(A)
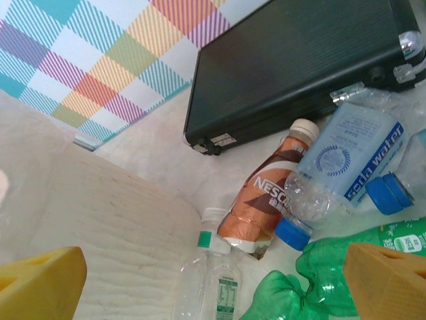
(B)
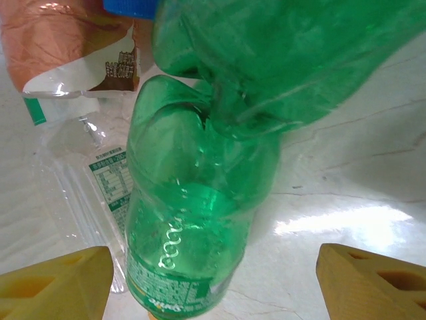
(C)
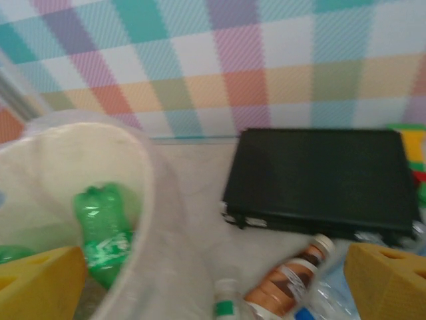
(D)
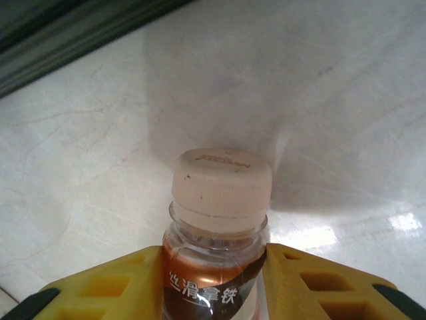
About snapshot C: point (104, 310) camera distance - 0.149 m
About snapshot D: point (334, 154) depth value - 0.092 m
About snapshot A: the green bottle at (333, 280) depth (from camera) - 0.189 m
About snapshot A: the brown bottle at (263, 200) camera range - 0.263 m
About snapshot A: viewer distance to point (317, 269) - 0.200 m
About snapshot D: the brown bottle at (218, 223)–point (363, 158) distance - 0.056 m
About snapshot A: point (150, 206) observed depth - 0.313 m
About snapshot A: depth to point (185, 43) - 0.542 m
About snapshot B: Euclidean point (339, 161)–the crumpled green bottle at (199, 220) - 0.063 m
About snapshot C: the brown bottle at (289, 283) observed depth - 0.352 m
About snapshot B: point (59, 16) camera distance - 0.098 m
